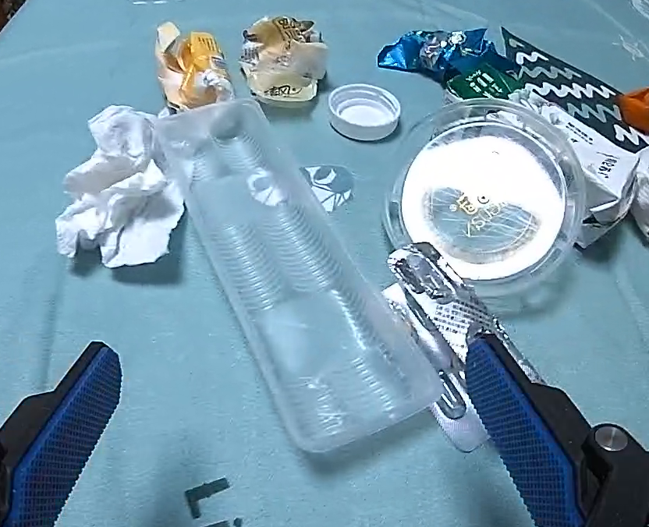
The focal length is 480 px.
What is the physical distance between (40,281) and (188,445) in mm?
100

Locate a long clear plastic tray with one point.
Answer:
(292,228)

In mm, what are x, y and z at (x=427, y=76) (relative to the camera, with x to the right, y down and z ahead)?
(70, -123, 298)

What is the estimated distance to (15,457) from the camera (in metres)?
0.067

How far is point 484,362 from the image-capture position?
106 mm

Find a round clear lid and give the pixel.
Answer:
[488,204]

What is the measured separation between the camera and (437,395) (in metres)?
0.170

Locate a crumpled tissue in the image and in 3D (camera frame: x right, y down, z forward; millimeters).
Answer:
[117,189], at (-87, -30, 188)

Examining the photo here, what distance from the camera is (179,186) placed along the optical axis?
221 mm

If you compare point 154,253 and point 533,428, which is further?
point 154,253

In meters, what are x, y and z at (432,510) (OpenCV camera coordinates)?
(0.037, 0.085, 0.146)

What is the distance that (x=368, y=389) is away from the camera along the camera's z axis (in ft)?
0.562

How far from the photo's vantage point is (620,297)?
0.661ft

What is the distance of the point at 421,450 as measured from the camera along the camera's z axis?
0.159m

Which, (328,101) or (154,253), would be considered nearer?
(154,253)

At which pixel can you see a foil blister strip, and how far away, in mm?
(437, 297), 161 mm

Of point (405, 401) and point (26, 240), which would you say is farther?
point (26, 240)

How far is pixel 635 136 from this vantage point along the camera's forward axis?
0.933 ft

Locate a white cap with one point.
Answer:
(362, 111)

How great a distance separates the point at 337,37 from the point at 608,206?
0.229 metres

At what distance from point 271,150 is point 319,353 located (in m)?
0.115

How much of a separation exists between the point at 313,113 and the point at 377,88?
4.1 cm
